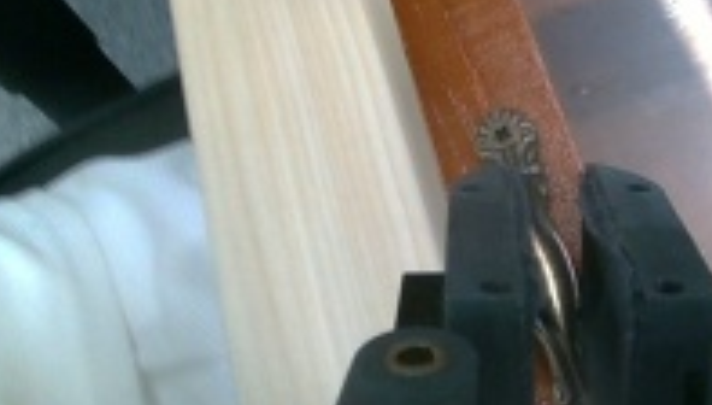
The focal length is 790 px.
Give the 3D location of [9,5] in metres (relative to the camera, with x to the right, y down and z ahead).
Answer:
(-0.177, -0.103, 0.437)

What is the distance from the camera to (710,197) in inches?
6.56

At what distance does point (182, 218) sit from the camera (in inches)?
12.83

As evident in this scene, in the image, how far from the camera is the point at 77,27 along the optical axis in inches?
18.96

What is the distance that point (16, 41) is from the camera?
1.497 ft

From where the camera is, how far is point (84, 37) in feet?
1.595

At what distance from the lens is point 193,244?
0.319 meters

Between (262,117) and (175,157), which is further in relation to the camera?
(175,157)

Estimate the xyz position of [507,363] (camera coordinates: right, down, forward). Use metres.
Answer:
(0.016, 0.016, 0.080)

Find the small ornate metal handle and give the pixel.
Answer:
[547,276]

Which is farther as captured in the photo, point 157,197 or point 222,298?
point 157,197

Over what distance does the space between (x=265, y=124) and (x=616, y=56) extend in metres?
0.103

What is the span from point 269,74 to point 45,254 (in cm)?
13.9

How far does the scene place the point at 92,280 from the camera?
0.320 meters

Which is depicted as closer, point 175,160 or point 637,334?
point 637,334

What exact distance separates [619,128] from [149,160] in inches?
9.06

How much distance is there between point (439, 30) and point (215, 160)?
0.092m

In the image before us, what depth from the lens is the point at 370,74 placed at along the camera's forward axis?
22.7cm
